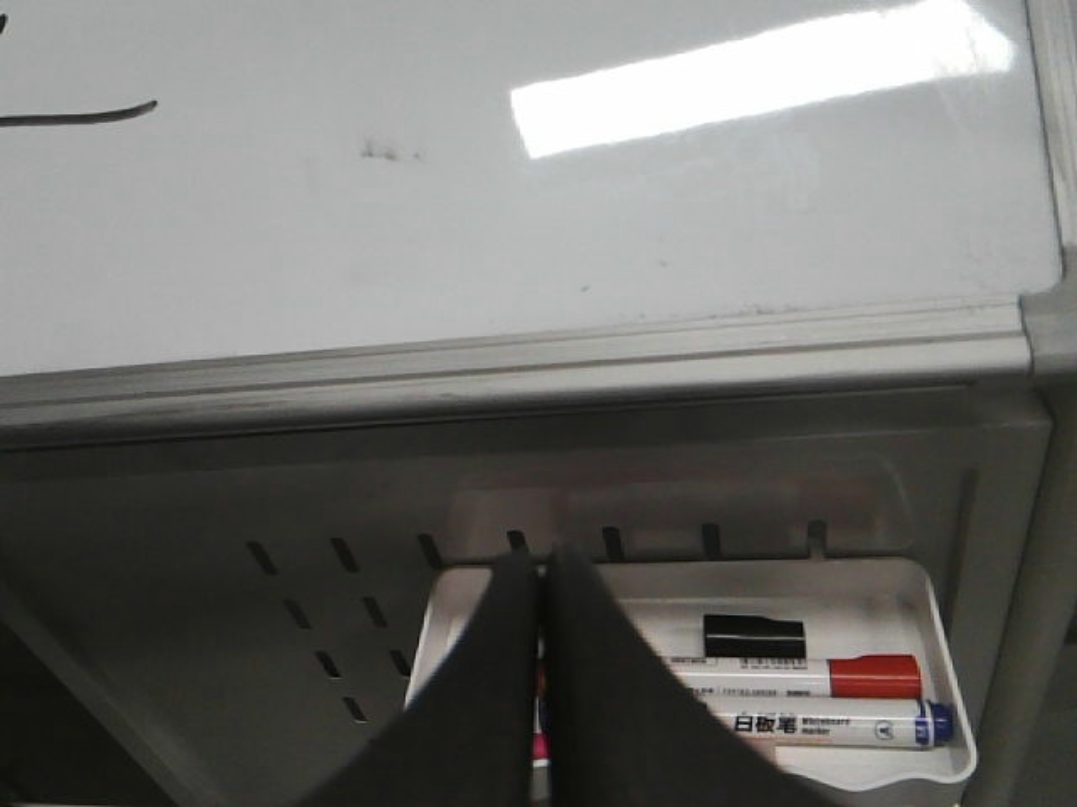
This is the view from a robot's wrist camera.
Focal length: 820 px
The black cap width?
1.5 cm.
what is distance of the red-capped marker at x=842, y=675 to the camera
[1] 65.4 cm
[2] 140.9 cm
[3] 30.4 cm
[3] 30.4 cm
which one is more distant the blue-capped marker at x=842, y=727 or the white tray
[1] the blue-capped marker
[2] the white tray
[2] the white tray
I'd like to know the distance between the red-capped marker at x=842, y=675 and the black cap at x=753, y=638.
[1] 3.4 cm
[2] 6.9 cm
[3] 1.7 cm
[1] 3.4 cm
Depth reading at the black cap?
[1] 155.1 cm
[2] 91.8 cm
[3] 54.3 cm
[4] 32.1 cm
[4] 32.1 cm
